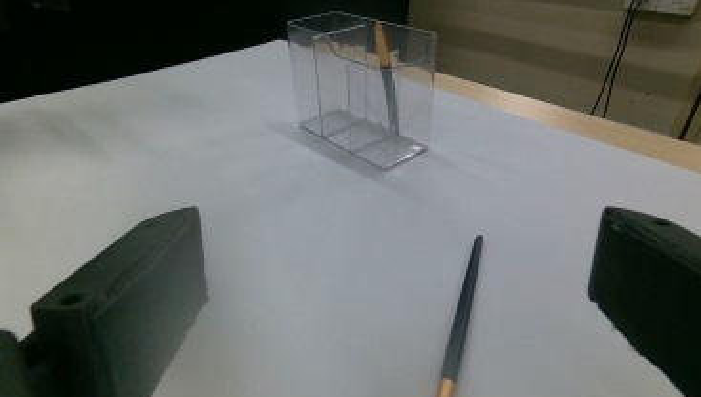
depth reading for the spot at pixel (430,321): 0.22m
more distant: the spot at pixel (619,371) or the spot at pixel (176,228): the spot at pixel (619,371)
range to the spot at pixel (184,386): 0.19m
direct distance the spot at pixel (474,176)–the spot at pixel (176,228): 0.29m
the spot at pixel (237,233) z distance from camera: 0.28m
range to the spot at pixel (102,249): 0.28m
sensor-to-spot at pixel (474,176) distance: 0.33m
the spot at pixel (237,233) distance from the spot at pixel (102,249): 0.09m
